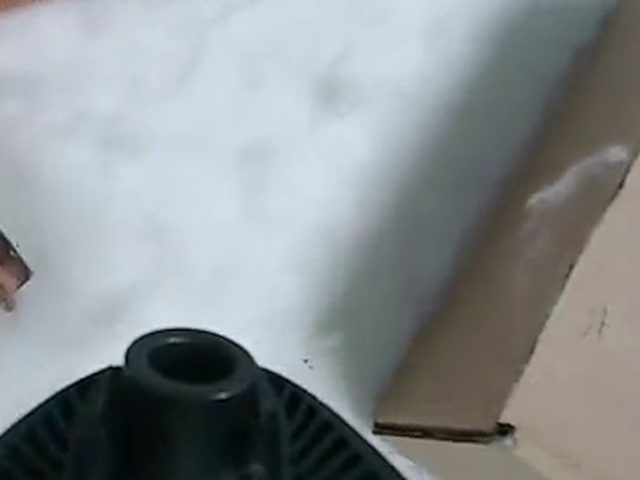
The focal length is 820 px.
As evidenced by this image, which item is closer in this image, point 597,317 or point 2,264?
point 2,264

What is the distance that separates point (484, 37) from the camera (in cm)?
22.4

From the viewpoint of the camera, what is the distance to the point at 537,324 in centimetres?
15.3

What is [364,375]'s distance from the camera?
19.0 cm

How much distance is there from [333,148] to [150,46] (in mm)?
50

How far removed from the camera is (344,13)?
0.699ft

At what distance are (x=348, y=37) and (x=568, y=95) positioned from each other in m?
0.06

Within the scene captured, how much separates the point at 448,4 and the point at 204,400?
0.484 feet

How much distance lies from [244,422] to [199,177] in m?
0.09

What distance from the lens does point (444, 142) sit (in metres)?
0.21

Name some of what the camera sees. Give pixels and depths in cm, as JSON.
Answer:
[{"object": "black sleeve", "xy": [179, 477], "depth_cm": 11.6}]

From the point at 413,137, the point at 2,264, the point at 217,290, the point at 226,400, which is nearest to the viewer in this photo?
the point at 226,400

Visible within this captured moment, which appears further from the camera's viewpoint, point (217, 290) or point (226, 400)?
point (217, 290)

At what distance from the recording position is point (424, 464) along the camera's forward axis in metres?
0.18

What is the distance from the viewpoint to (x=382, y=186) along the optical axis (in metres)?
0.20

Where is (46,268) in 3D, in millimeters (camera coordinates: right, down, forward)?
(-59, 6, 173)

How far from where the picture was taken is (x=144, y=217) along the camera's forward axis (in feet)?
0.60

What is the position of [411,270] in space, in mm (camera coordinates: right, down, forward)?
(22, 7, 201)
